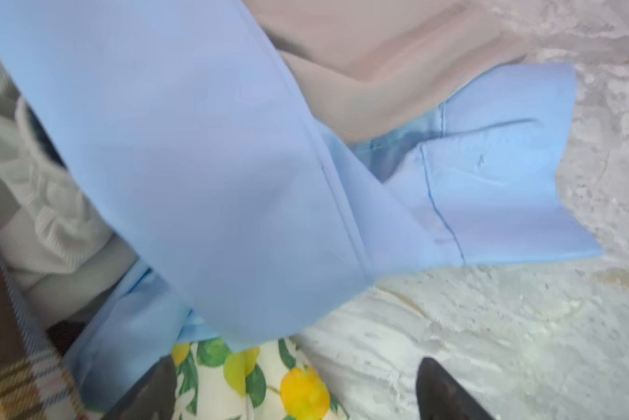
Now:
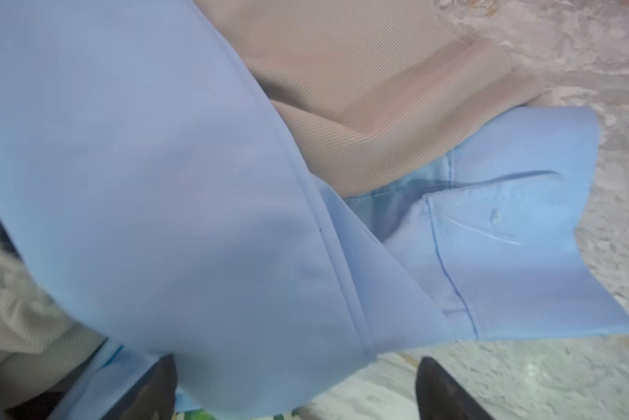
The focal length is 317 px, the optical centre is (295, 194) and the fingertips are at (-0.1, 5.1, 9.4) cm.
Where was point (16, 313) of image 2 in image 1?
[51, 234]
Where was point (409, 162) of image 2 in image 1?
[405, 113]
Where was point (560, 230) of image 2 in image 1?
[540, 173]
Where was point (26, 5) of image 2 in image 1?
out of view
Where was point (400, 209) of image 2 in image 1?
[397, 157]
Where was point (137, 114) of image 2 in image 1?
[163, 53]
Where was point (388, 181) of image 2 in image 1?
[386, 130]
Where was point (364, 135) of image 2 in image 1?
[365, 85]
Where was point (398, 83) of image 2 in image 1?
[395, 43]
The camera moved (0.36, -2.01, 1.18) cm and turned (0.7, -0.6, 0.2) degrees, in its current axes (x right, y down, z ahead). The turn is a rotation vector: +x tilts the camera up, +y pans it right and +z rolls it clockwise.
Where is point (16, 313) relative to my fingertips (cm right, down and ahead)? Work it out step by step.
In image 1: (51, 234)
Lens distortion: small
Without the rotation = (51, 234) rotated by (-0.7, 0.6, -0.2) degrees = (56, 238)
Disparity in y = 238 − 313 = -75 px
Pixels from centre = 238 − 194 = 44 px
Depth = (focal length × move down − pixels from centre × move ahead) / disparity = (317 × (-2.01) − 44 × 1.18) / (-75) = (-637.17 − 51.92) / (-75) = -689.09 / (-75) = 9.2 cm
Right of the camera ≈ -8.1 cm
Down from the camera ≈ 3.2 cm
Offset = (right, down, depth) − fingertips = (-8.1, 3.2, 9.2) − (-0.1, 5.1, 9.4) = (-8.0, -1.9, -0.2) cm
Between the fingers? no
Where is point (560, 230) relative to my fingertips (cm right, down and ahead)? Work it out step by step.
In image 1: (540, 173)
Lens distortion: small
Without the rotation = (540, 173) rotated by (-0.7, 0.6, -0.2) degrees = (545, 176)
Disparity in y = 176 − 230 = -54 px
Pixels from centre = 176 − 194 = -18 px
Depth = (focal length × move down − pixels from centre × move ahead) / disparity = (317 × (-2.01) − (-18) × 1.18) / (-54) = (-637.17 − (-21.24)) / (-54) = -615.93 / (-54) = 11.4 cm
Right of the camera = (x − centre x) × depth / focal length = (560 − 295) × 11.4 / 317 = 9.5 cm
Down from the camera = (y − centre y) × depth / focal length = (230 − 194) × 11.4 / 317 = 1.3 cm
Offset = (right, down, depth) − fingertips = (9.5, 1.3, 11.4) − (-0.1, 5.1, 9.4) = (9.6, -3.8, 2.0) cm
Between the fingers? no
